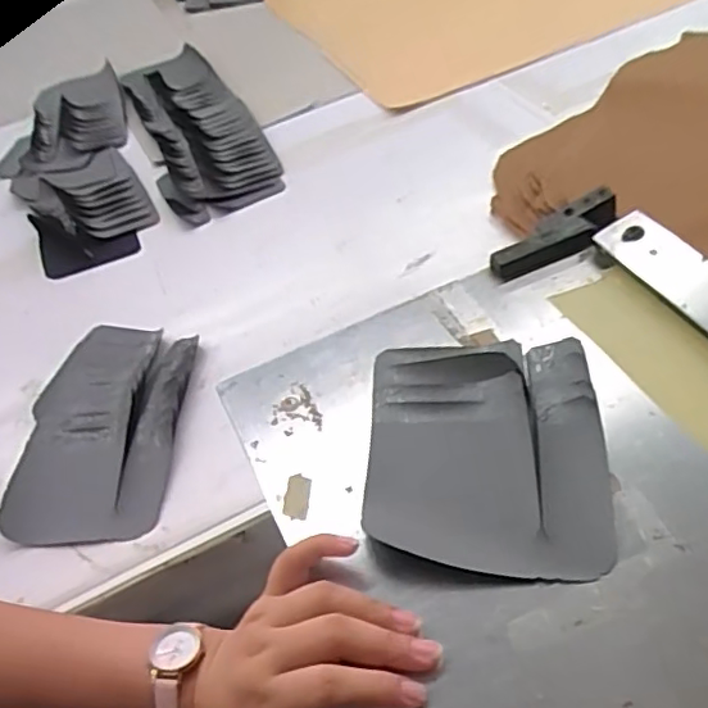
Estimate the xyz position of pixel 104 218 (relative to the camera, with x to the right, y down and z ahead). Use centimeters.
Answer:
(-29.8, -16.2, 85.5)

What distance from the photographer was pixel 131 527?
546 millimetres

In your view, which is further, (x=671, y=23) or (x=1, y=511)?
(x=671, y=23)

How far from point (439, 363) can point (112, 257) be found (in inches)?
19.64

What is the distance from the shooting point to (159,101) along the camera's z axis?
3.436 ft

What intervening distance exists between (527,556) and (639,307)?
0.192m

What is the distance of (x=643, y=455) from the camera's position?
1.271 feet

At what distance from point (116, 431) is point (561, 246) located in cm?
39.6

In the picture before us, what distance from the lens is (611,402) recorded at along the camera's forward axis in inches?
15.93

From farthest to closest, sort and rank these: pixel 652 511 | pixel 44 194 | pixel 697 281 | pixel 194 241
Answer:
1. pixel 44 194
2. pixel 194 241
3. pixel 697 281
4. pixel 652 511

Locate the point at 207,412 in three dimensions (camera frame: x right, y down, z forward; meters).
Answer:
(-0.128, 0.051, 0.622)

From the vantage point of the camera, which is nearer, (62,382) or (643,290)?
(643,290)

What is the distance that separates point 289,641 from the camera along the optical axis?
0.334 metres

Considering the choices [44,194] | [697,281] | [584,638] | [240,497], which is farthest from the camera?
[44,194]

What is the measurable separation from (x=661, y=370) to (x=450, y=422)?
0.133m

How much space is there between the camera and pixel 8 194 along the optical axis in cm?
91.2

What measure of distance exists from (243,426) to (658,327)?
0.874 feet

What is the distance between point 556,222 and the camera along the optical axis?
0.517 m

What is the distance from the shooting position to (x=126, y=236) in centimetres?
82.8

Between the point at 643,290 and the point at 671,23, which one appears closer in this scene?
the point at 643,290

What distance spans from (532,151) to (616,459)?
53.1 cm

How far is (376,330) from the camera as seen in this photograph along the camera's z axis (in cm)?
47.8

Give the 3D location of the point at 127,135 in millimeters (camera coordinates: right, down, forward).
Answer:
(-317, -306, 1001)
